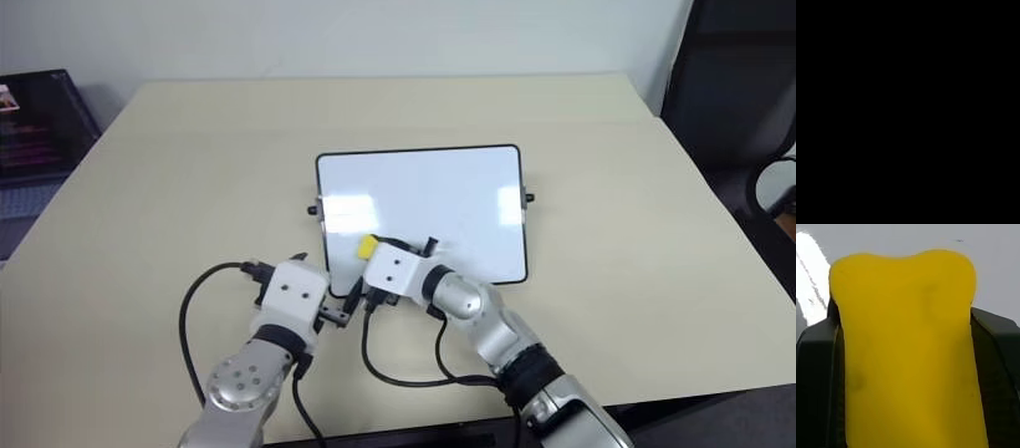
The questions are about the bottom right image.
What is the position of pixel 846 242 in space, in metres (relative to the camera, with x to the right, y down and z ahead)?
(-0.018, -0.028, 0.128)

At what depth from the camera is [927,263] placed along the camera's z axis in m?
0.099

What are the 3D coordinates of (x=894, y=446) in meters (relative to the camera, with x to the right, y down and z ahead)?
(-0.003, 0.020, 0.081)

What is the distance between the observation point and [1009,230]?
0.137 metres

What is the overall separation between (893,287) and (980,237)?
5.1 centimetres

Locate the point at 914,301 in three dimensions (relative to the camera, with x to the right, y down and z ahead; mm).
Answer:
(1, -8, 95)

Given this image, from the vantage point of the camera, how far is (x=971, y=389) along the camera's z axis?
88 mm

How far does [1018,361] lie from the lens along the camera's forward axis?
7.7 cm

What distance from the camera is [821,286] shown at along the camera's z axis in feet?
0.400

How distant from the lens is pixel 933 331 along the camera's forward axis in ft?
0.304

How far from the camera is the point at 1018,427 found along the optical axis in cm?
6.9

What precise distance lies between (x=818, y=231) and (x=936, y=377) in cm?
6.4

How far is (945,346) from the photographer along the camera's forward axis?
0.091 metres

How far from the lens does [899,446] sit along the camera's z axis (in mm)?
81

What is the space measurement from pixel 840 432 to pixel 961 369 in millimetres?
30
